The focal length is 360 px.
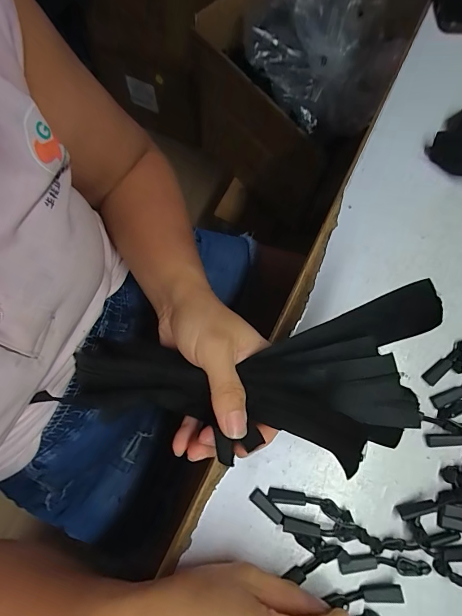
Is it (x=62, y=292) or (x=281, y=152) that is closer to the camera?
(x=62, y=292)

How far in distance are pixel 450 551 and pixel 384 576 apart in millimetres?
46

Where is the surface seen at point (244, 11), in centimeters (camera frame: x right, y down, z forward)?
(2.4, -51.4, 61.5)

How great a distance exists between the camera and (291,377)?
0.674 ft

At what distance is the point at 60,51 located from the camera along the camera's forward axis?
240 millimetres

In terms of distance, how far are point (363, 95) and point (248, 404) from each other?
0.562 m

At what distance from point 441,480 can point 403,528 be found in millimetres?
42

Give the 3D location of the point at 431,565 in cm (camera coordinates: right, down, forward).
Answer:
(12.9, 16.6, 22.9)

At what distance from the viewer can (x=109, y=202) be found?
29.4cm

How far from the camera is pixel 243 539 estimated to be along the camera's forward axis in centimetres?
23.6

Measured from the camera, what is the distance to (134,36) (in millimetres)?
920

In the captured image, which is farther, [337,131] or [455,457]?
[337,131]

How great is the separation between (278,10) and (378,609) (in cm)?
72.3

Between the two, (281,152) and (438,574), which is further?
(281,152)

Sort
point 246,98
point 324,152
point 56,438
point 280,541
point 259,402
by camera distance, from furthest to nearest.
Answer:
1. point 246,98
2. point 324,152
3. point 56,438
4. point 280,541
5. point 259,402

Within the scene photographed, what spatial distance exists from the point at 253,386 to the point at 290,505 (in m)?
0.096

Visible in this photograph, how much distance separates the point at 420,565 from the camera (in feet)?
0.751

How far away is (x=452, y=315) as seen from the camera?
284 millimetres

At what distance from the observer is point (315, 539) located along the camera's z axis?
0.761 feet

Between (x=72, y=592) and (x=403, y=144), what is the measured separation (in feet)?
1.401

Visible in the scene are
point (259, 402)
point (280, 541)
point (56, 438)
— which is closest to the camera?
point (259, 402)

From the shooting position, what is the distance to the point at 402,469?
249 mm

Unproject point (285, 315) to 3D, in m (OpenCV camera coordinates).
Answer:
(0.044, 0.006, 0.284)
